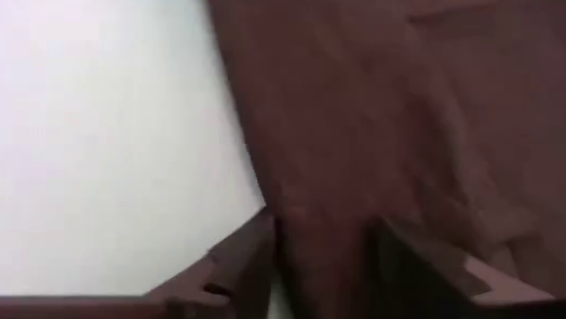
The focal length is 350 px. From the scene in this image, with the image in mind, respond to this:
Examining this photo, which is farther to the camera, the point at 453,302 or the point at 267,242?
the point at 267,242

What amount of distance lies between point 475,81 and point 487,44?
0.052ft

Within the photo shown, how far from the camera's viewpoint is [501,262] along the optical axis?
0.097 meters

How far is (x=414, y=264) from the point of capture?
0.075 metres

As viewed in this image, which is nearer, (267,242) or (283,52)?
(267,242)

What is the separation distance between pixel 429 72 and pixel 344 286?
0.073 m

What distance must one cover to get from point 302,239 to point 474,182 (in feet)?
0.182

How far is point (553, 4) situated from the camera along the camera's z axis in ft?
0.412

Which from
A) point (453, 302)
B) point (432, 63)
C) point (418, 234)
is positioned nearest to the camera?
point (453, 302)

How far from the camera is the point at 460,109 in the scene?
0.112m

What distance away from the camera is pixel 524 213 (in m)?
0.103

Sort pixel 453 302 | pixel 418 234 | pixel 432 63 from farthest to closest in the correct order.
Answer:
pixel 432 63 → pixel 418 234 → pixel 453 302

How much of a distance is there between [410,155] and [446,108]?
0.020m

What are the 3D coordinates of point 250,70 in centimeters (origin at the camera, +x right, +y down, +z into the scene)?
(-1.1, -3.0, 11.8)

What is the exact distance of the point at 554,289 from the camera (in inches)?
3.84

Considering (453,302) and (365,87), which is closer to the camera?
(453,302)

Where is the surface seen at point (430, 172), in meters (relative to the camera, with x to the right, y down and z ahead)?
(0.045, 0.004, 0.106)

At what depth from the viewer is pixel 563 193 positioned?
4.19 inches

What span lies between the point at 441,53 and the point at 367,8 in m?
0.030

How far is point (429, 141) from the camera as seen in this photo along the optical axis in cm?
10.8

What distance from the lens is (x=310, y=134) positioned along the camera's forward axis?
0.110 m

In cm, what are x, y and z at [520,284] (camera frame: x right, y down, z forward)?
(4.3, 2.3, 6.0)

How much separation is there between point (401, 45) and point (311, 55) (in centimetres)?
3.0
